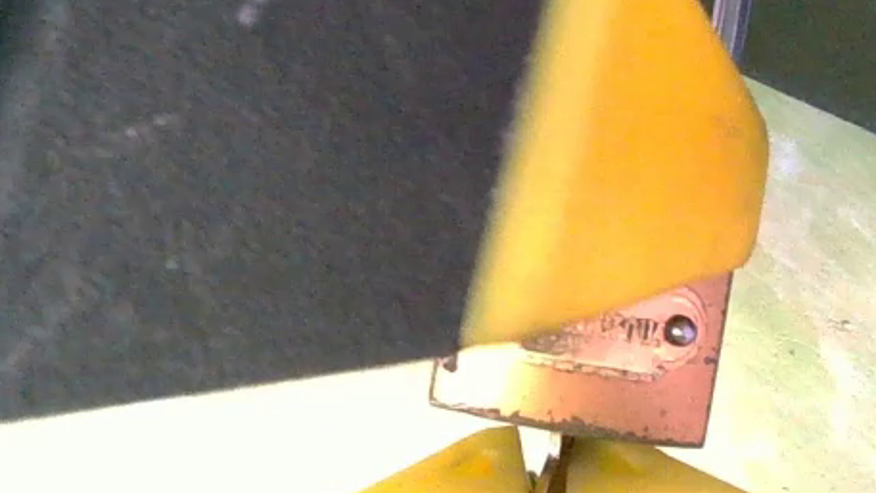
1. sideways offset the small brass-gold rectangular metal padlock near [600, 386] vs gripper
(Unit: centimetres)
Right by 0.5 cm
